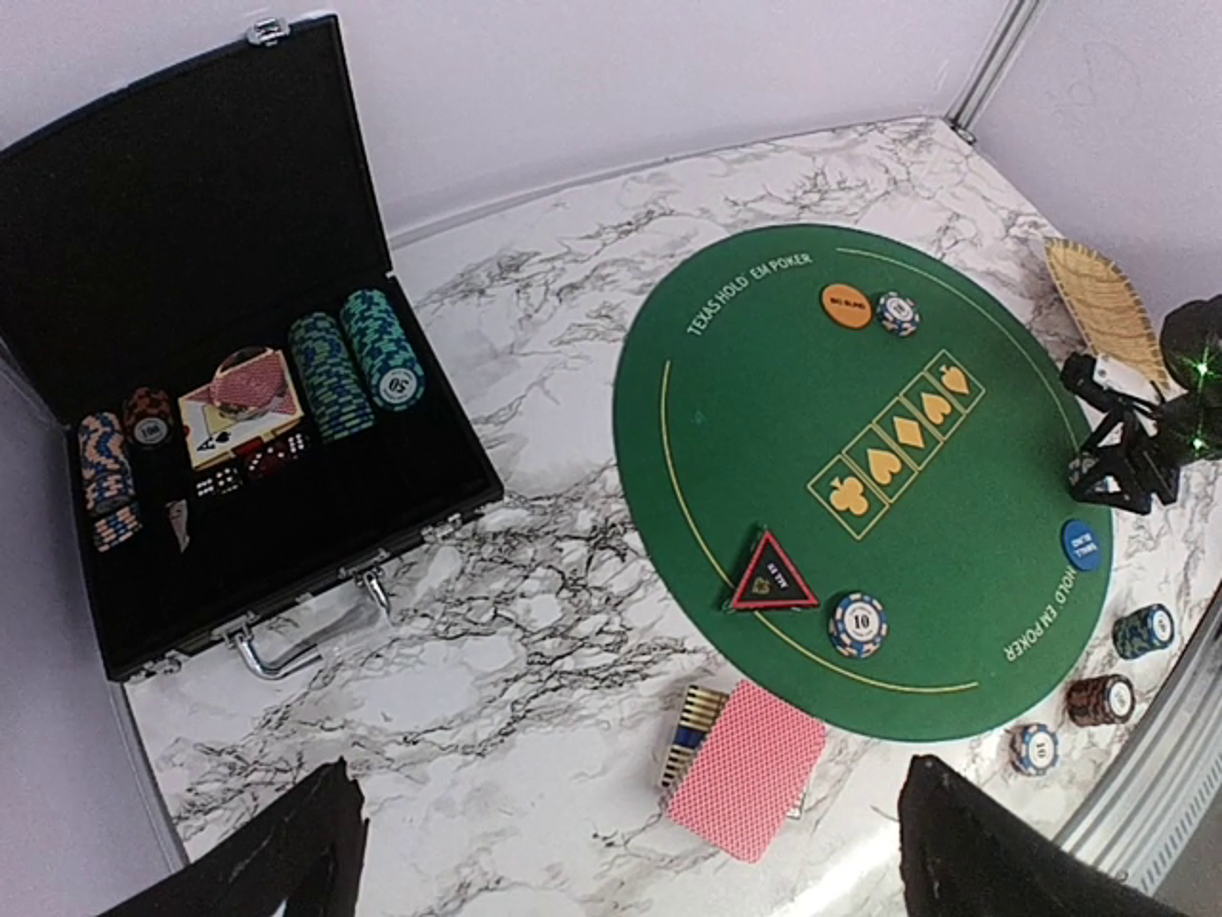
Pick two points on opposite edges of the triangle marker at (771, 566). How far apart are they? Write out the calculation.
Physical span ≈ 5.2 cm
Endpoints: (769, 531), (774, 607)
Span in pixels = √((774 - 769)² + (607 - 531)²) = 76 px
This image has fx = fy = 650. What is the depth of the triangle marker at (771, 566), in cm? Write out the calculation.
Distance from the camera = focal length × physical span / span in pixels = 650 × 5.2 / 76 = 44.5 cm
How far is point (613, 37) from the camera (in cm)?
46.7
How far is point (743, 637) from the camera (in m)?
0.408
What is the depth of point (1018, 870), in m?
0.057
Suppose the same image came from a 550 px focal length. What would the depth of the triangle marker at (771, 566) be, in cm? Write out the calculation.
Distance from the camera = focal length × physical span / span in pixels = 550 × 5.2 / 76 = 37.6 cm
